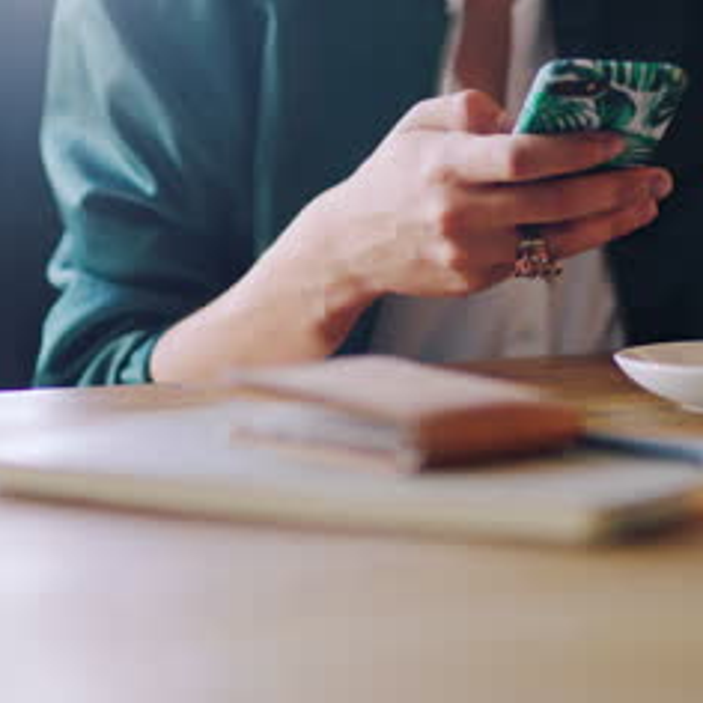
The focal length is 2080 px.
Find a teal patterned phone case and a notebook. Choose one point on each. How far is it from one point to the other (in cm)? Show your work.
Teal patterned phone case: at (606, 102), depth ≈ 94.4 cm
Notebook: at (385, 498), depth ≈ 75.5 cm
Offset across the image ≈ 18.6 cm
Depth offset = 94.4 - 75.5 = 18.9 cm
Distance = √(offset across the image² + depth offset²) = √(18.6² + 18.9²) = 26.5 cm
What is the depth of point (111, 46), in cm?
140.0
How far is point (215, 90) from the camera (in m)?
1.400
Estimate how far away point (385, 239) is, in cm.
111.9
